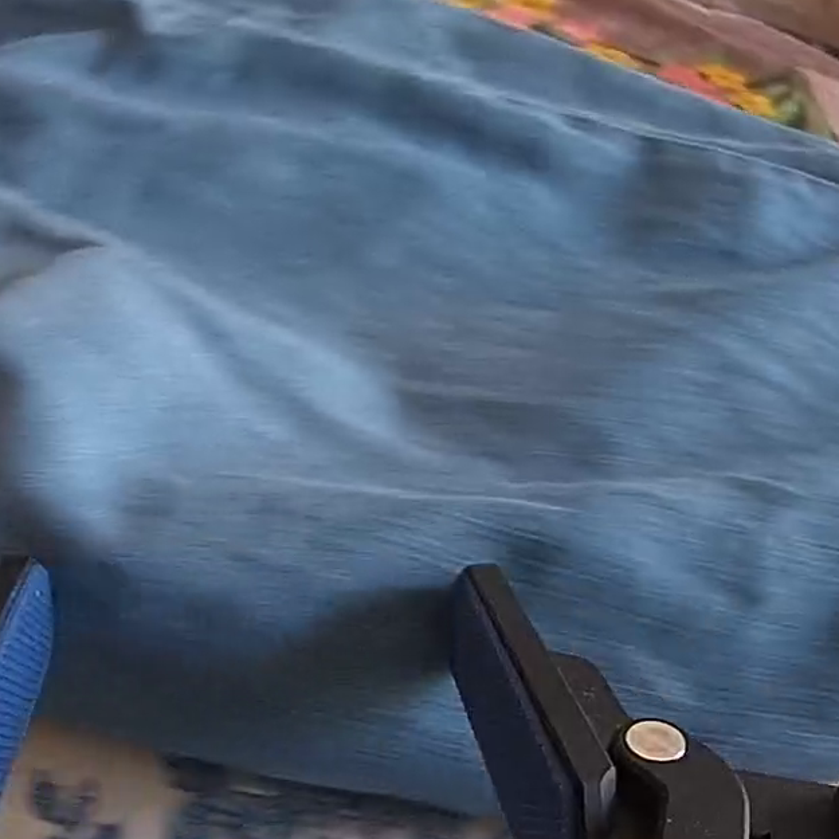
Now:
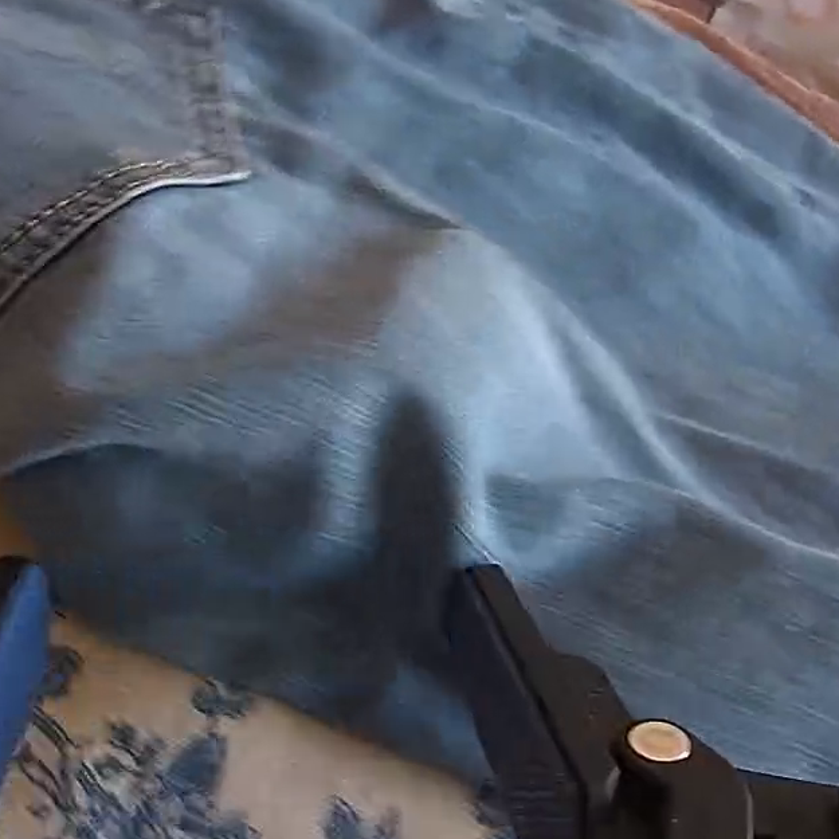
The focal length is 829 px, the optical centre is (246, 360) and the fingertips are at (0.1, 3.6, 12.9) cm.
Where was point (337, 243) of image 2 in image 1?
out of view
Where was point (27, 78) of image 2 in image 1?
out of view
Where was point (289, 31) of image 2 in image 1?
out of view
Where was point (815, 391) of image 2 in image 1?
[576, 317]
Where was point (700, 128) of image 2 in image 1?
[447, 82]
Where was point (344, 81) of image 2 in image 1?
[44, 129]
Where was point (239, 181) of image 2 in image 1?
out of view
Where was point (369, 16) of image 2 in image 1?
[92, 56]
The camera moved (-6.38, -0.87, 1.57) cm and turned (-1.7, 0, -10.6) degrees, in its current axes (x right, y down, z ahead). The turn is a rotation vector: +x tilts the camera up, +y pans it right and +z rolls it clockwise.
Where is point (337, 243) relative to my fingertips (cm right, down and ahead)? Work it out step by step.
Same point in image 1: out of view, so can't triangulate
Depth by eye: about 14.0 cm
Right of the camera = (x - centre x) * depth / focal length = (337 - 246) * 14.0 / 829 = 1.5 cm
Down from the camera = (y - centre y) * depth / focal length = (243 - 360) * 14.0 / 829 = -2.0 cm
Offset = (right, down, depth) - fingertips = (1.5, -2.0, 14.0) - (0.1, 3.6, 12.9) = (1.4, -5.6, 1.1) cm
Between the fingers? no
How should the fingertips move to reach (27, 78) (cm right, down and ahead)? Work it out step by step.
Same point in image 1: out of view, so can't triangulate
Depth by eye: about 15.8 cm
Right of the camera: about -4.5 cm
Down from the camera: about -5.8 cm
Offset = (right, down, depth) - fingertips = (-4.5, -5.8, 15.8) - (0.1, 3.6, 12.9) = (-4.6, -9.4, 2.9) cm
Between the fingers? no
